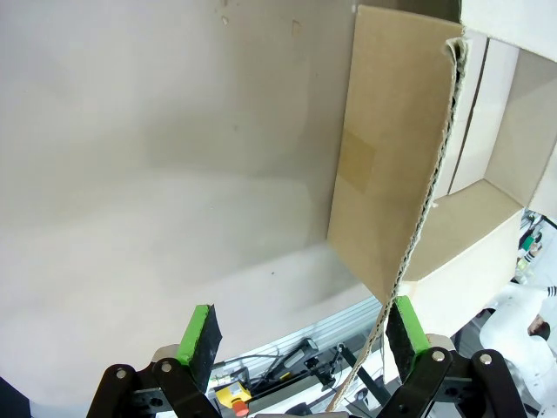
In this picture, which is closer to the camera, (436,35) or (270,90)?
(436,35)

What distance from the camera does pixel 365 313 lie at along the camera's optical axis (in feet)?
2.971

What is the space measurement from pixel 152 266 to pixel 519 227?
1.844ft

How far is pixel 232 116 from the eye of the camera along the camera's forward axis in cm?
22.0

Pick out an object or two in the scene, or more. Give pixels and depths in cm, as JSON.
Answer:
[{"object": "aluminium frame rail", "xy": [325, 329], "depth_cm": 83.6}, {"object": "yellow-and-red stop button", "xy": [228, 396], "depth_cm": 72.9}]

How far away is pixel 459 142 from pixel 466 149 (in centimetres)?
3.0

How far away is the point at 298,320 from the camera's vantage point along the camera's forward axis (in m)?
0.445

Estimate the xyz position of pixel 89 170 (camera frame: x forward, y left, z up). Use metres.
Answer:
(0.188, 0.130, 0.030)

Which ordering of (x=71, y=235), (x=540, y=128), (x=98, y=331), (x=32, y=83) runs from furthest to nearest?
1. (x=540, y=128)
2. (x=98, y=331)
3. (x=71, y=235)
4. (x=32, y=83)

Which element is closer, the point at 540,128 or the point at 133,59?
the point at 133,59

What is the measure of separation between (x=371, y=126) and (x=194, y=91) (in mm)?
138

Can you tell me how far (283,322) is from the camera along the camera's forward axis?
16.73 inches

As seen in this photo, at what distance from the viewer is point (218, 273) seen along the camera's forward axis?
306 millimetres

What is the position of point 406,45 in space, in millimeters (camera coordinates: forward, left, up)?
(179, -87, 113)

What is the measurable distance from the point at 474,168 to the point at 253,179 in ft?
1.268

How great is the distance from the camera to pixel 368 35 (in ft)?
0.680

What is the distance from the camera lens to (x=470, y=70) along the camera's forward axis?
0.310 meters

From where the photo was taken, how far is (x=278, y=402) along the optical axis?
782 millimetres
